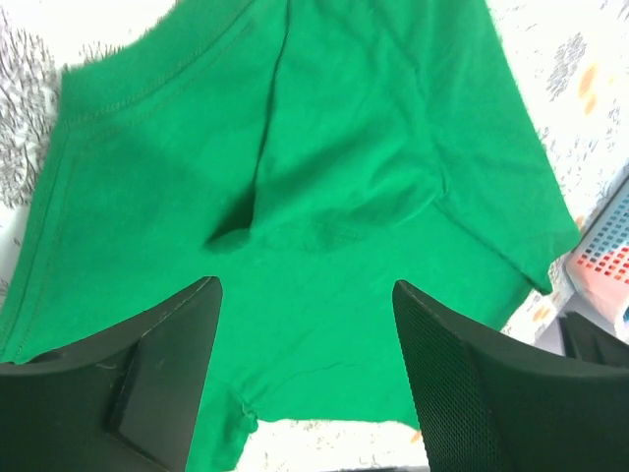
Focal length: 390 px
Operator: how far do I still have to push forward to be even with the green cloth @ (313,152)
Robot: It's 10.6 cm.
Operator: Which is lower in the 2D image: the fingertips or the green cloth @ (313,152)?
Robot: The fingertips are lower in the 2D image.
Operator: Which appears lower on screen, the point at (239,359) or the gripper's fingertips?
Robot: The point at (239,359) is lower in the image.
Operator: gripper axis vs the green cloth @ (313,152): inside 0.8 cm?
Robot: No.
